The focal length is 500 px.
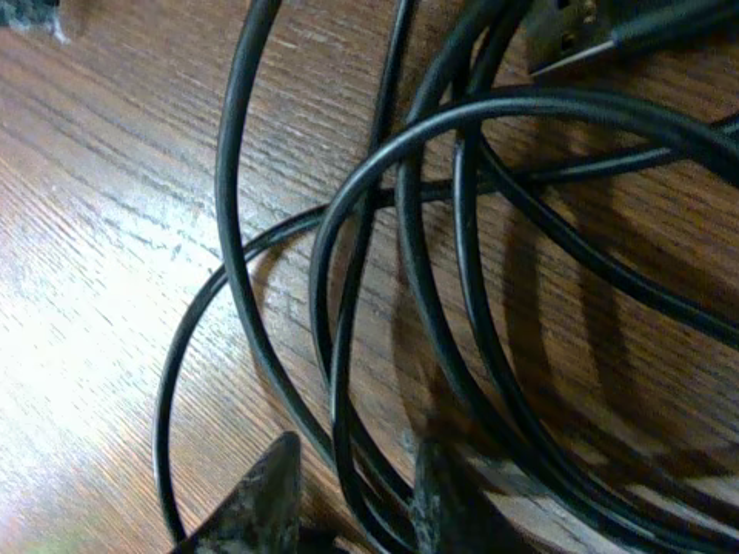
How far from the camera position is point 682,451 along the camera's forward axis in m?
0.083

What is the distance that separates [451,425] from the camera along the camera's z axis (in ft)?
0.333

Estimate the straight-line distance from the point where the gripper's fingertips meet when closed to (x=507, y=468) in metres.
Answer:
0.029

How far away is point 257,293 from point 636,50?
88 millimetres

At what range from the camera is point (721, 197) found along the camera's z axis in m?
0.074

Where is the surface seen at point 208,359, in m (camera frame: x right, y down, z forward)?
(-0.042, 0.022, 0.130)

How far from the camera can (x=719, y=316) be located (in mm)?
76

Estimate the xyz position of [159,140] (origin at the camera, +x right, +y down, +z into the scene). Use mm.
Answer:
(-53, -34, 125)

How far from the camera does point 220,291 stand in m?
0.124

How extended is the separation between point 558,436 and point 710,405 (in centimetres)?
2.5

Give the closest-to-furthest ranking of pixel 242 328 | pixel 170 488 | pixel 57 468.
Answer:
pixel 242 328 < pixel 170 488 < pixel 57 468

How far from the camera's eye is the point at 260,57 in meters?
0.107

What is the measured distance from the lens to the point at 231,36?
10.9 centimetres

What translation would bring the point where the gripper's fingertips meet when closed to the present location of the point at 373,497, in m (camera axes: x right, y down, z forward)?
(0.002, 0.014, 0.014)

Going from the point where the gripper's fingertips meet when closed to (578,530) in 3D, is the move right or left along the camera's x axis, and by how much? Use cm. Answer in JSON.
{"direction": "right", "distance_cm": 4.1}

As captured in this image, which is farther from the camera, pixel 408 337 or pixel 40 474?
pixel 40 474

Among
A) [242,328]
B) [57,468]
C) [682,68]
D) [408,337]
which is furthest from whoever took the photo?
[57,468]

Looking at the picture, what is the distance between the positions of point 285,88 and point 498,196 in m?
0.051

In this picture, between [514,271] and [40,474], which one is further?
[40,474]

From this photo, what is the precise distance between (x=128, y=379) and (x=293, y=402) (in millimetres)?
64

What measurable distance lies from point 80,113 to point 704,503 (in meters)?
0.168

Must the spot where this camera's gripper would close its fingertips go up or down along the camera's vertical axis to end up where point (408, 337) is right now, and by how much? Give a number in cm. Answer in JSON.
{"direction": "up", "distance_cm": 2.2}

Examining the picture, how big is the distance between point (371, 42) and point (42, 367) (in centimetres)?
15.5

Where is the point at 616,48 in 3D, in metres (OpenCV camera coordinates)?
(0.036, -0.033, 0.072)

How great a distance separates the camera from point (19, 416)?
18.2 centimetres

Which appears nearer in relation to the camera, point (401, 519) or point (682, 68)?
point (682, 68)

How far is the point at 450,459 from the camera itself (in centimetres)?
8.1
